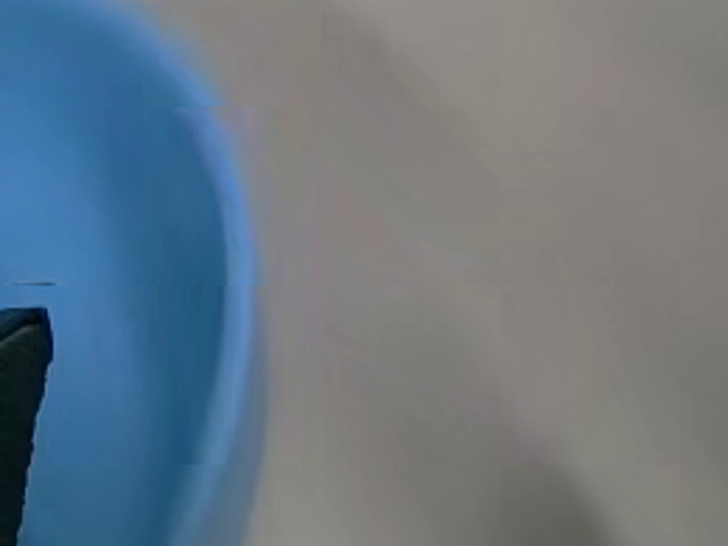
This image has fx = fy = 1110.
camera proximity the spot at pixel (393, 35) vs the spot at pixel (558, 287):
the spot at pixel (558, 287)
the spot at pixel (530, 494) distance from viewpoint:
15.4 cm
more distant: the spot at pixel (457, 452) or the spot at pixel (463, 158):
the spot at pixel (463, 158)
measured depth of the spot at pixel (449, 351):
17.0 cm
viewer distance to the spot at pixel (471, 233):
18.3 cm
real distance the spot at pixel (530, 494) to the spot at pixel (558, 287):
3.5 cm
